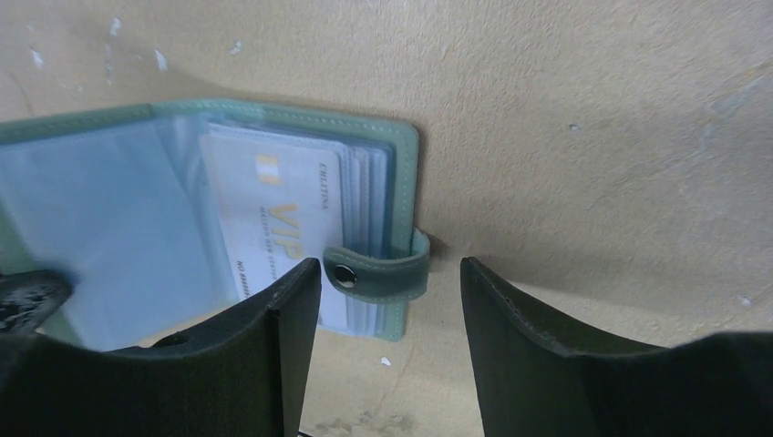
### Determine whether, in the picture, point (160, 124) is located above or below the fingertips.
above

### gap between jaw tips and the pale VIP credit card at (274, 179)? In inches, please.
2.1 inches

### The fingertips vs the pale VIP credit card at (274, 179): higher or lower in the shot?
lower

